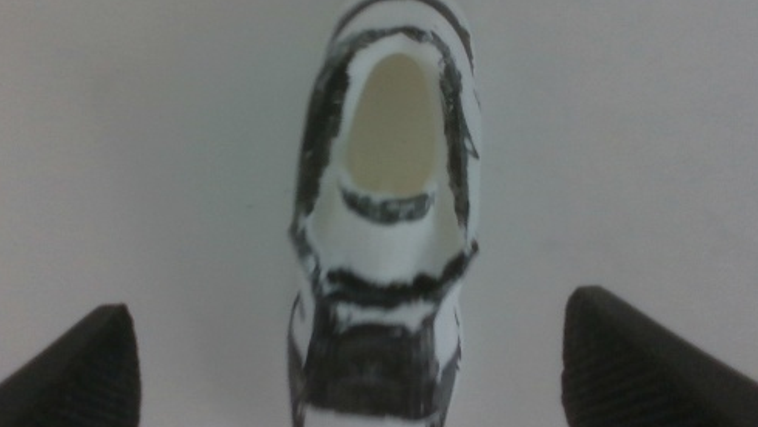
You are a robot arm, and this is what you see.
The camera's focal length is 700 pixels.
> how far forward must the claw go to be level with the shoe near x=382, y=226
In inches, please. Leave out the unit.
2.4
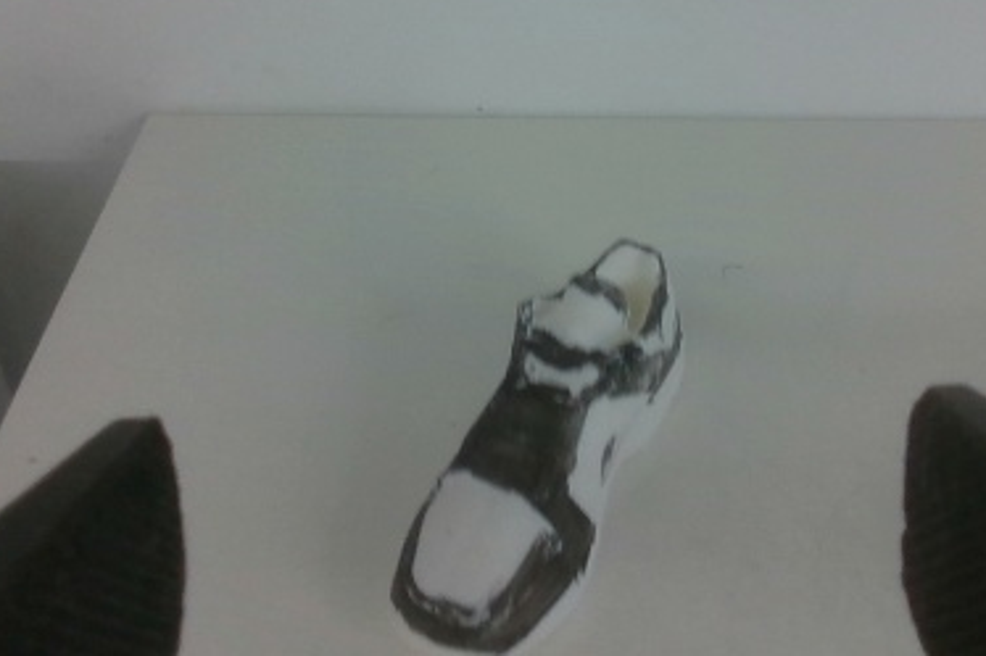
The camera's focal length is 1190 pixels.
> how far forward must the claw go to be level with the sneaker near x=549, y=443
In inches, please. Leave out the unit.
8.5
